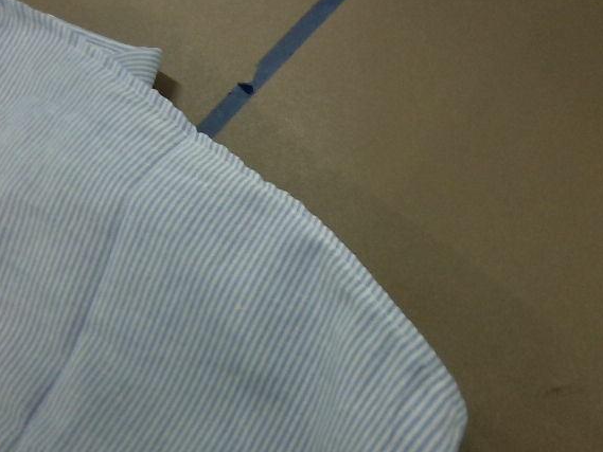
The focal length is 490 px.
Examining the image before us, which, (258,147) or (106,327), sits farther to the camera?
(258,147)

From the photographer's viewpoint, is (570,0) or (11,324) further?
(570,0)

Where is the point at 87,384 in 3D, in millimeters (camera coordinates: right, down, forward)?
(-74, 55, 168)

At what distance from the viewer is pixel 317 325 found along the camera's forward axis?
156 millimetres

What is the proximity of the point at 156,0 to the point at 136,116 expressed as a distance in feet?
0.28

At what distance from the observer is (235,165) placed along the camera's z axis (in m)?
0.18

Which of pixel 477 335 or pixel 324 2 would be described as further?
pixel 324 2

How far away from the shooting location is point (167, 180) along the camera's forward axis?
0.567 feet

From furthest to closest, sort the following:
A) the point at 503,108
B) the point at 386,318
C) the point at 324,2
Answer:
the point at 324,2, the point at 503,108, the point at 386,318

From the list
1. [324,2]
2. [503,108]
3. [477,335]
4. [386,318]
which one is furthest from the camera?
[324,2]

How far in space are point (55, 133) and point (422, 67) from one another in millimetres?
147

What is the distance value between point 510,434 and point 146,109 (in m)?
0.17

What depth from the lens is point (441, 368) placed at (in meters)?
0.13

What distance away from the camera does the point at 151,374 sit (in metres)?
0.17

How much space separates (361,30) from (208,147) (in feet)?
0.29

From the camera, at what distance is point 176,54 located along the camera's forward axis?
0.741 ft

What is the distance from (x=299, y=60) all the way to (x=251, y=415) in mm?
144

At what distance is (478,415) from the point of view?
155 millimetres

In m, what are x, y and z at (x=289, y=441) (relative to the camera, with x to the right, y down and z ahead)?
(-0.004, 0.068, 0.153)

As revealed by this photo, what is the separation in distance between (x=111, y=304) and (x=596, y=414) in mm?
161

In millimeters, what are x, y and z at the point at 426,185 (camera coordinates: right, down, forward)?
(47, -15, 183)

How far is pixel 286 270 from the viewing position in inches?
6.37

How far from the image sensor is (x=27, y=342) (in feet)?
0.58
